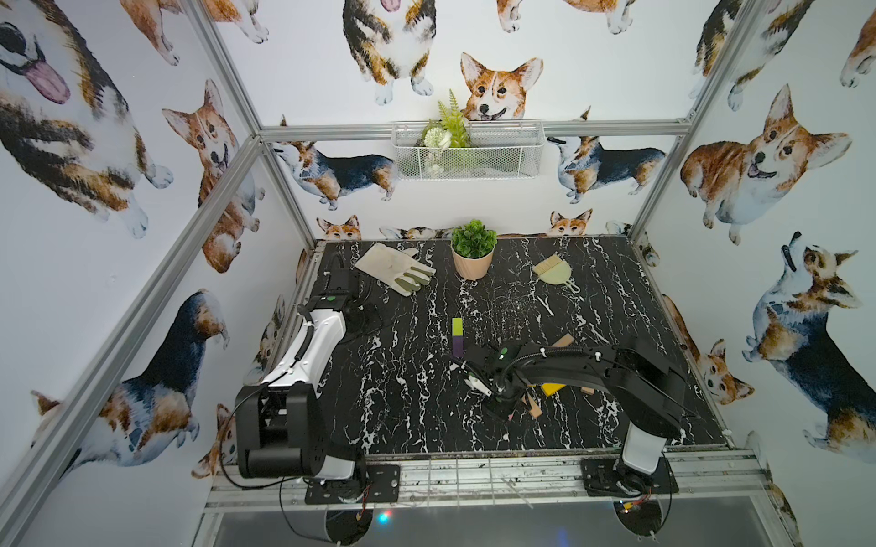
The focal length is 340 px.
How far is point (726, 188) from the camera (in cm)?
86.4
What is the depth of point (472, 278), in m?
1.112
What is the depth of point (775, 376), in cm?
72.2
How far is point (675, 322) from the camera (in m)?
1.071
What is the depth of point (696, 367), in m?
0.976
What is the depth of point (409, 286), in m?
1.096
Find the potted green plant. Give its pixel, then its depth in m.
(473, 245), 1.036 m
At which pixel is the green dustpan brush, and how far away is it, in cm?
(556, 270), 114.5 cm
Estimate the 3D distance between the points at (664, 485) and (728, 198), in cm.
70.1
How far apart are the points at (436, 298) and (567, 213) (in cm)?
55.8
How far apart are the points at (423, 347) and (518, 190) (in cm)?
58.7
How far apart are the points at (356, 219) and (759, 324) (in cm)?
116.8
